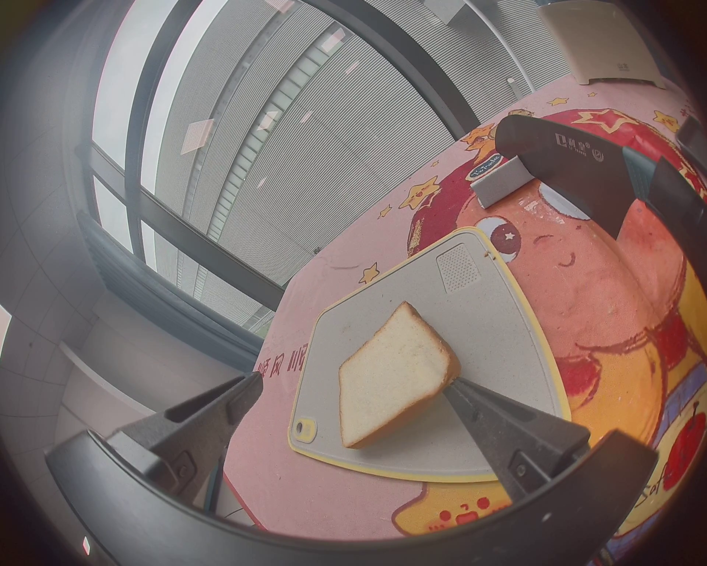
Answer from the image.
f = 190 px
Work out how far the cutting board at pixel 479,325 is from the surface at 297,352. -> My estimate is 10.8 inches.
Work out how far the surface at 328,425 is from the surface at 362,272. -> My estimate is 8.1 inches.
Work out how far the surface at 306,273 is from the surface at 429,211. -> My estimate is 14.6 inches.
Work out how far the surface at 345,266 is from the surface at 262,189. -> My estimate is 27.4 inches.
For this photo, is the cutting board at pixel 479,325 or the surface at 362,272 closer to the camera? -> The cutting board at pixel 479,325, by the look of it.
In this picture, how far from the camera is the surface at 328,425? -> 6.2 inches from the camera.
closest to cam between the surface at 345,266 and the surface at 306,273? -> Pretty sure it's the surface at 345,266.
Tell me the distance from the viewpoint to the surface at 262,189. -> About 30.4 inches.
